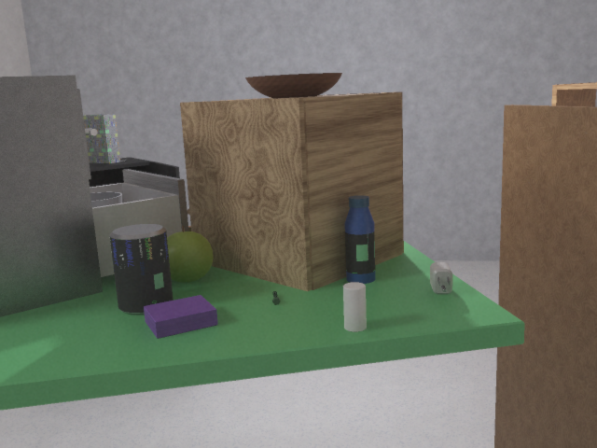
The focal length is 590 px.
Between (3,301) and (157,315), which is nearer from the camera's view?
(157,315)

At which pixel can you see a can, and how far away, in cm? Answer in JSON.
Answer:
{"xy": [141, 267], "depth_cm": 77.0}

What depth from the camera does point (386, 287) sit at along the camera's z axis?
2.793 feet

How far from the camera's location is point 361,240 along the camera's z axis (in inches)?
33.67

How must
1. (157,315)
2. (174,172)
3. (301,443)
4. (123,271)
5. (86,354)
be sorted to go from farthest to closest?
(174,172)
(301,443)
(123,271)
(157,315)
(86,354)

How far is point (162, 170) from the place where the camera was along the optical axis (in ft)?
8.021

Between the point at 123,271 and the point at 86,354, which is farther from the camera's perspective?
the point at 123,271

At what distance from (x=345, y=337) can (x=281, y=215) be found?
0.237 m

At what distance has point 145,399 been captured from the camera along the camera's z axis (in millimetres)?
2422

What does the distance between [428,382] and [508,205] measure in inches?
50.66

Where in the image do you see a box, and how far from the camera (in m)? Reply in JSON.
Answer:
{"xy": [180, 315], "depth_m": 0.717}

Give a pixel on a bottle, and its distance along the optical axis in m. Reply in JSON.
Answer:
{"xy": [359, 241], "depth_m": 0.856}

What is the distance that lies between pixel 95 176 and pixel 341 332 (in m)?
2.276

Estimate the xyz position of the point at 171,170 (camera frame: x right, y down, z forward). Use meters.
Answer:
(-0.510, -0.215, 2.361)

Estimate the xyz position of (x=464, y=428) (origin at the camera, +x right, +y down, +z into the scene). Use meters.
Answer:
(0.591, 0.731, 2.105)

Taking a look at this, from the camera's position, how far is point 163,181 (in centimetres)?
100.9

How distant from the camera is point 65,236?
2.770 ft

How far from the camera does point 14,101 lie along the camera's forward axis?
2.552 feet

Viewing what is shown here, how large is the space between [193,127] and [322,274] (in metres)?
0.324

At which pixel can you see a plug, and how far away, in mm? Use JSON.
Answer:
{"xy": [441, 278], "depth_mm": 802}

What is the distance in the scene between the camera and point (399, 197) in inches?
38.84
